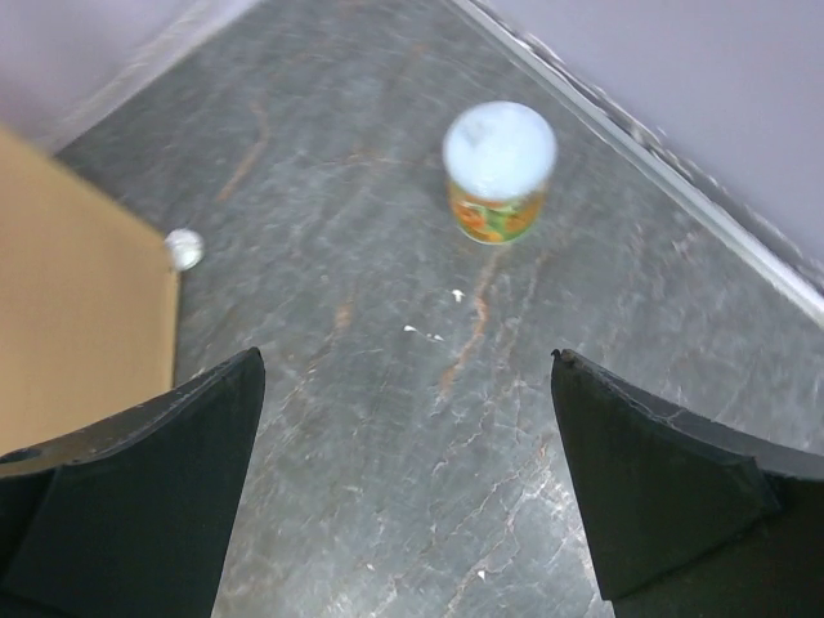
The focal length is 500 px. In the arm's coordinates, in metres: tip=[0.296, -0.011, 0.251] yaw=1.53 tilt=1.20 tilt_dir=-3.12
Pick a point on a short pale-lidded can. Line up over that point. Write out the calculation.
Short pale-lidded can: pixel (498, 144)
Going straight down, the gripper lands at: (458, 429)
Error right in the image: about 0.038 m
Error up in the image: about 0.183 m
Image right, in the arm's axes = (cos(yaw), sin(yaw)) = (cos(1.53), sin(1.53)) = (0.041, 0.999)
Image up, in the arm's axes = (-sin(yaw), cos(yaw)) = (-0.999, 0.041)
Move = error right * image right + error up * image up = 0.038 * (0.041, 0.999) + 0.183 * (-0.999, 0.041) = (-0.181, 0.045) m
New position = tip + move = (0.296, -0.011) + (-0.181, 0.045) = (0.115, 0.034) m
Distance to move = sqrt((-0.181)^2 + 0.045^2) = 0.187 m
Lined up to begin with (within 0.02 m)? 0.187 >= 0.02, so no
